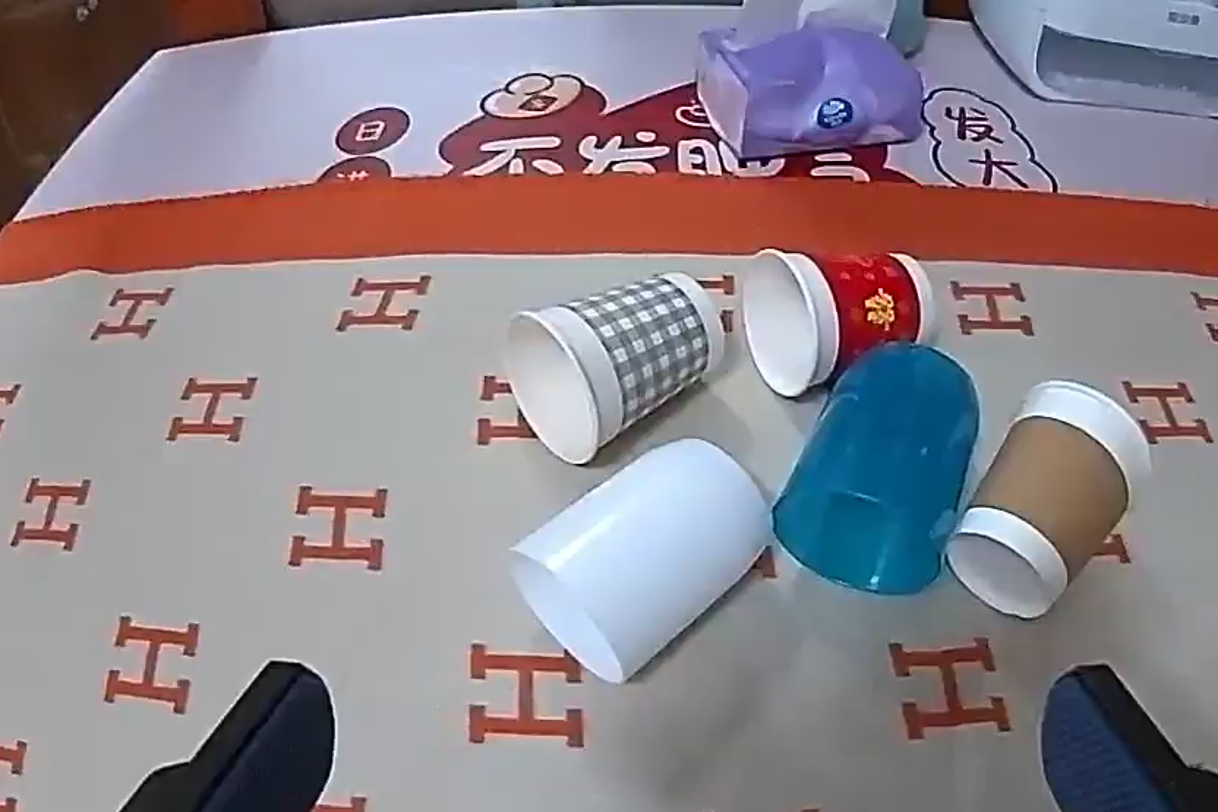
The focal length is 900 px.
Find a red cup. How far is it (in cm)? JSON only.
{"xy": [814, 315], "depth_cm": 39.8}
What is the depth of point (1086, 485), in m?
0.34
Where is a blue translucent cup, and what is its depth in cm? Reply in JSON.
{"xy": [830, 527], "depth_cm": 37.7}
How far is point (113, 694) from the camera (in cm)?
32.9
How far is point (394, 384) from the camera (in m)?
0.45
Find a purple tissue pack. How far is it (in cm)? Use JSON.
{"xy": [807, 91], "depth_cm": 55.5}
